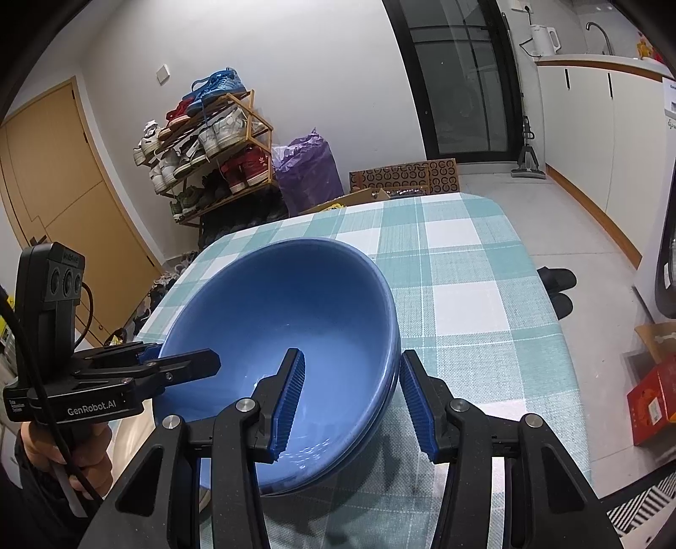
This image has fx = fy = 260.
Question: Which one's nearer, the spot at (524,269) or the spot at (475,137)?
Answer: The spot at (524,269)

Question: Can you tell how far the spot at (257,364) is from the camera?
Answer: About 19.6 centimeters

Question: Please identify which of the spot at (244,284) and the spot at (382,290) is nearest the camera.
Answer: The spot at (382,290)

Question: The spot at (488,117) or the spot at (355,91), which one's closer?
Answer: The spot at (355,91)

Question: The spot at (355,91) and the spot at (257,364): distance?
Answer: About 112.0 centimeters

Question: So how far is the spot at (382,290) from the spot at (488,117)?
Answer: About 188.5 centimeters

